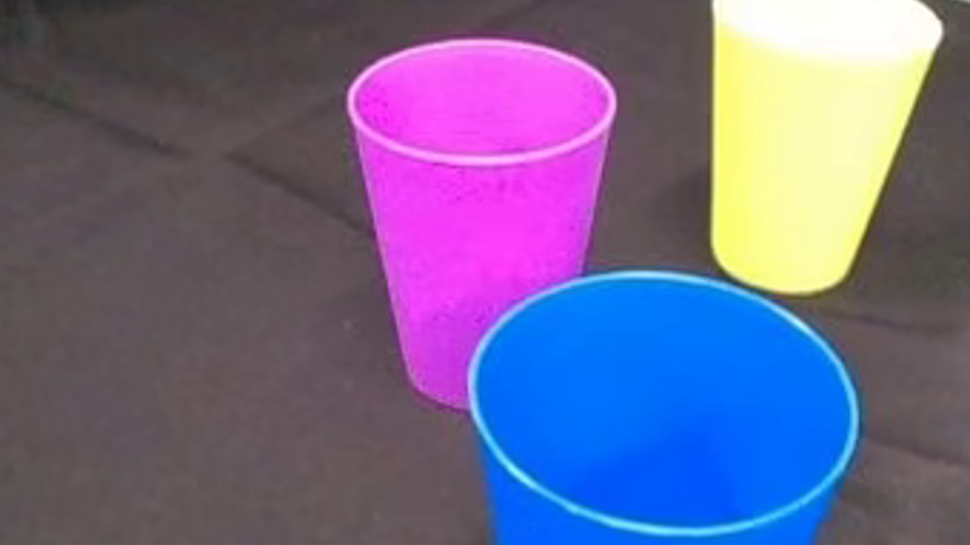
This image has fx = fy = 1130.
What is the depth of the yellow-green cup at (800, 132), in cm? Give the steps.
Actual size: about 5.2 cm
Endpoints: (715, 131), (903, 134)
Size in the image = sqrt((903 - 715)^2 + (134 - 131)^2) = 188 px
Depth = focal length * actual size / size in the image = 1130 * 5.2 / 188 = 31.3 cm
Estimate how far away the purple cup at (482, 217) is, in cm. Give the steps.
Actual size: about 5.4 cm
Endpoints: (379, 239), (596, 193)
Size in the image = sqrt((596 - 379)^2 + (239 - 193)^2) = 222 px
Depth = focal length * actual size / size in the image = 1130 * 5.4 / 222 = 27.5 cm
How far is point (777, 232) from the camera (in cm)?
32.9
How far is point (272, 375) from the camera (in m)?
0.308
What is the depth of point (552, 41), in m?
0.496
